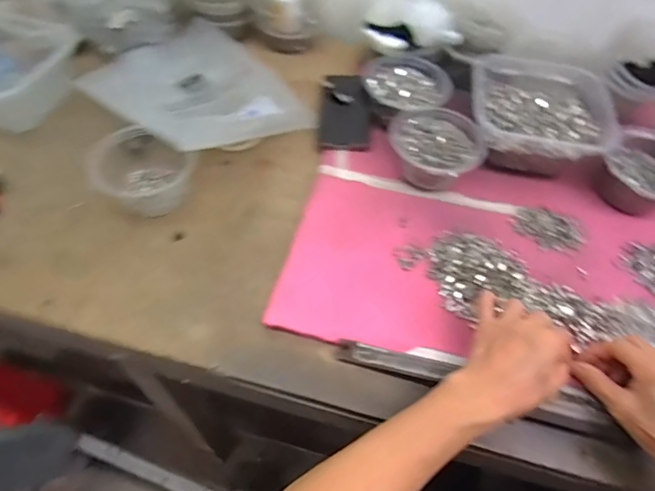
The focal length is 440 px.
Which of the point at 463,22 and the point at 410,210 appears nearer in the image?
the point at 410,210

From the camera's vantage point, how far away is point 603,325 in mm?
469

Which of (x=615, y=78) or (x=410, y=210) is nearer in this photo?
(x=410, y=210)

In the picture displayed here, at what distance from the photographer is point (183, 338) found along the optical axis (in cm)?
44.6

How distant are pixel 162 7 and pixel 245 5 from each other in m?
0.13

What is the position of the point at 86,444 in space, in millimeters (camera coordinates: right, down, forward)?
(-467, 385, 857)

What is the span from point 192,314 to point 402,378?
8.80 inches

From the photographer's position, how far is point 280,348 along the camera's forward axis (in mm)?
450

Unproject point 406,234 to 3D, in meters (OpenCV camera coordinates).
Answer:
(0.094, -0.013, 0.527)

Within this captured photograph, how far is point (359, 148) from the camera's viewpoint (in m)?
0.60

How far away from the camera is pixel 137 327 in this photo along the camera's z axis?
448 millimetres

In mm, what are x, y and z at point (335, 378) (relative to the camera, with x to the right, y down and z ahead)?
(8, 131, 435)

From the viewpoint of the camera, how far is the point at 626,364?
39.9cm

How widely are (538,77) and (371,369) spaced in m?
0.50

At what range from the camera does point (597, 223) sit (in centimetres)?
55.1

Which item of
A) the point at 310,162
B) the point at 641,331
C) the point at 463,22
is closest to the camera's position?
the point at 641,331

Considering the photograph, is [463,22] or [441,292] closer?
[441,292]

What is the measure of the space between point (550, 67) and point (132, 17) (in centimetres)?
61.3

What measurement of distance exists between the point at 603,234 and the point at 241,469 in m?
0.89

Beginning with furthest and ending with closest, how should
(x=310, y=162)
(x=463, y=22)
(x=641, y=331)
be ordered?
(x=463, y=22)
(x=310, y=162)
(x=641, y=331)

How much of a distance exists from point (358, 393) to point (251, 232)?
0.721ft

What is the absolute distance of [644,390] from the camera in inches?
14.78

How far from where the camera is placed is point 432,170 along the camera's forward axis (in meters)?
0.53
